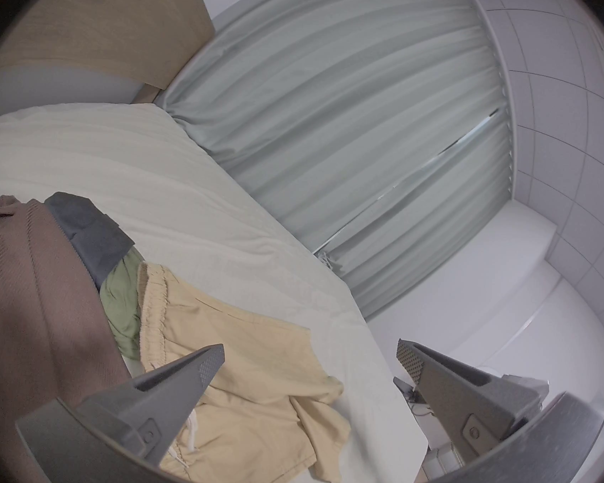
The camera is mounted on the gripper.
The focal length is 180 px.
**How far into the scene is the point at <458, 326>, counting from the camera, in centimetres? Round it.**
about 158 centimetres

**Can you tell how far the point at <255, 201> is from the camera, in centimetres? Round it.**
about 109 centimetres

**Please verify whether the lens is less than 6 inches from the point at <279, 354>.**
no

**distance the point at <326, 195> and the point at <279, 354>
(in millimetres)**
about 1035 millimetres

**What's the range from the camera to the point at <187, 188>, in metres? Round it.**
about 0.51 metres

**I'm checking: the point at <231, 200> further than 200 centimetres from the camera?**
no

